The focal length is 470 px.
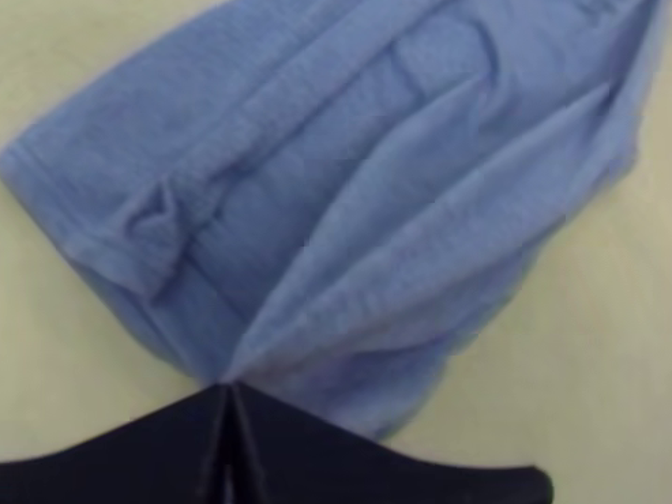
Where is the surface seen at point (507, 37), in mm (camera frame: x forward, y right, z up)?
(308, 135, 156)

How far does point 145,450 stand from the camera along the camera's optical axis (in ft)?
0.189

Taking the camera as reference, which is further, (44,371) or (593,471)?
(593,471)

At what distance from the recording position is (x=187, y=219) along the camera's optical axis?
0.225m

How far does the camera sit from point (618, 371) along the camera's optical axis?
0.991 feet

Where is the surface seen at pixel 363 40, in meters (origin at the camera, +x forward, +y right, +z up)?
(0.278, 0.023, 0.133)

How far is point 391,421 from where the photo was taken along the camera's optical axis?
23.3cm

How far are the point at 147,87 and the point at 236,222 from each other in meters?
0.094

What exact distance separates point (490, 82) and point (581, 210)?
0.110 m

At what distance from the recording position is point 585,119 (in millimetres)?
307

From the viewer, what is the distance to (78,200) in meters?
0.211

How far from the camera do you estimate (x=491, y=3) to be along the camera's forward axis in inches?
12.86

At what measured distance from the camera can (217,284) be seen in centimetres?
23.1

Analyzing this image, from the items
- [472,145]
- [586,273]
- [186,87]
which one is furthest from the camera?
[586,273]

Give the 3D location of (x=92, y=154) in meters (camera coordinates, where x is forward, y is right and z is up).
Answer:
(0.218, -0.125, 0.053)

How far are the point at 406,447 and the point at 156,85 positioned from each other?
24.5 cm

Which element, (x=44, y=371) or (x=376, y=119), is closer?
(x=44, y=371)

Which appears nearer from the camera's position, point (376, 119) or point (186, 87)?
point (186, 87)

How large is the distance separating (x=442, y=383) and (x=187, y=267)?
153 mm

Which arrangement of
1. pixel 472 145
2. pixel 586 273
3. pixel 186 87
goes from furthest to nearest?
pixel 586 273
pixel 472 145
pixel 186 87

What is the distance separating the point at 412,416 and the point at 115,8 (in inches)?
12.13

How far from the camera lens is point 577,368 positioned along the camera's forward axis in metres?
0.290

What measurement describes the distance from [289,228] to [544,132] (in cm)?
18.3
